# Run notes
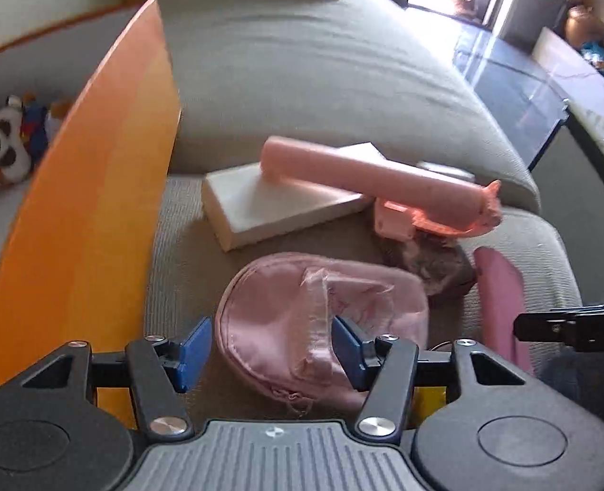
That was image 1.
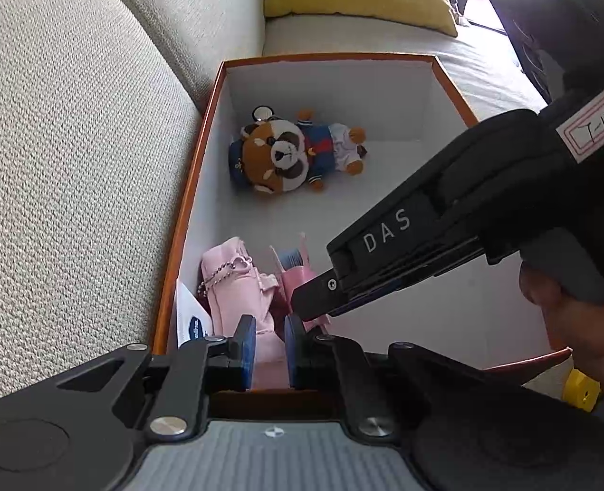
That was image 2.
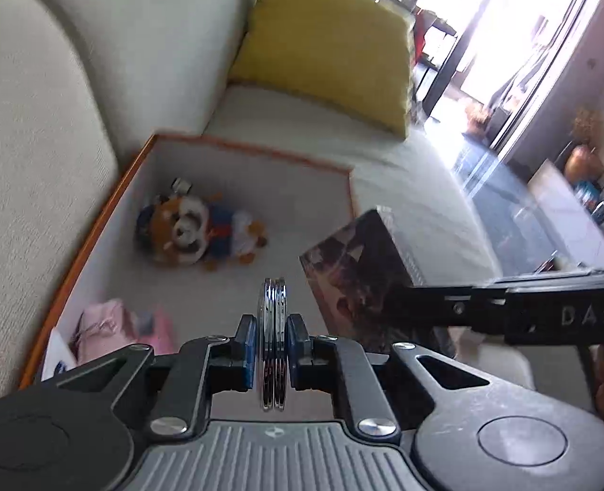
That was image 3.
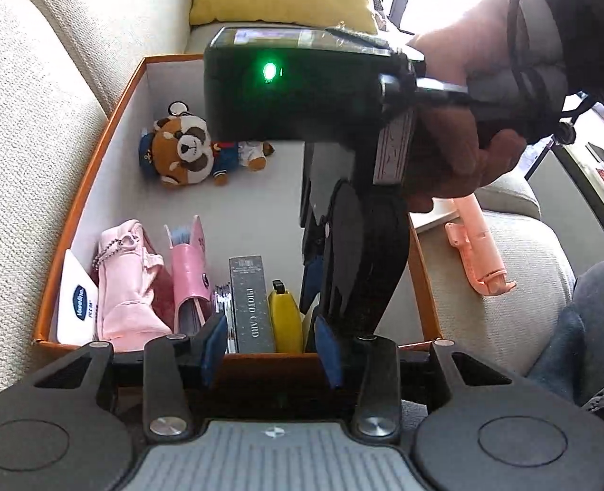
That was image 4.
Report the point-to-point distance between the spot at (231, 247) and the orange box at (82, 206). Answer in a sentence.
The actual distance between the spot at (231, 247) and the orange box at (82, 206) is close to 146 millimeters.
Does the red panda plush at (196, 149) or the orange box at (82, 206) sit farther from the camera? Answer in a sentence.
As for the red panda plush at (196, 149) and the orange box at (82, 206), the farther away is the red panda plush.
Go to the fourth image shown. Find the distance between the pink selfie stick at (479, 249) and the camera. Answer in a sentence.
The pink selfie stick at (479, 249) has a depth from the camera of 348 millimeters.
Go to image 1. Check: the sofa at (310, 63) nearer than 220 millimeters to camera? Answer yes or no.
no
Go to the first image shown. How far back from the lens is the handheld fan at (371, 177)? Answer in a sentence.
The camera is separated from the handheld fan at (371, 177) by 232 millimeters.
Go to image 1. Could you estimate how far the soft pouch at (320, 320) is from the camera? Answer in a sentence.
Seen from the camera, the soft pouch at (320, 320) lies at a depth of 182 millimeters.
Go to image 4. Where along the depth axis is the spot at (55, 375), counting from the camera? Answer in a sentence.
The spot at (55, 375) lies at roughly 68 millimeters from the camera.
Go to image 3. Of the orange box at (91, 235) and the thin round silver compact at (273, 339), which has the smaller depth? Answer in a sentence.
Comparing the orange box at (91, 235) with the thin round silver compact at (273, 339), the nearer to the camera is the thin round silver compact.
